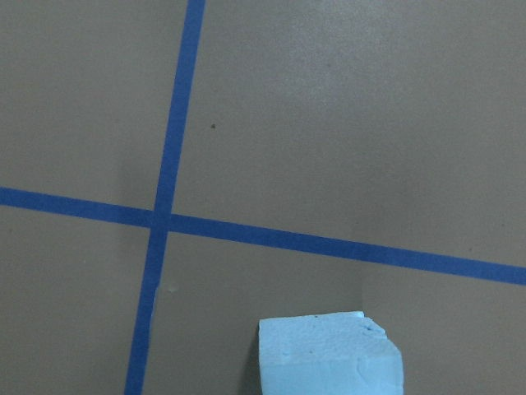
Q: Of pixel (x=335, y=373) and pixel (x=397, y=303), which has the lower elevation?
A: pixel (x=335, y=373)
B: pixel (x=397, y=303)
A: B: pixel (x=397, y=303)
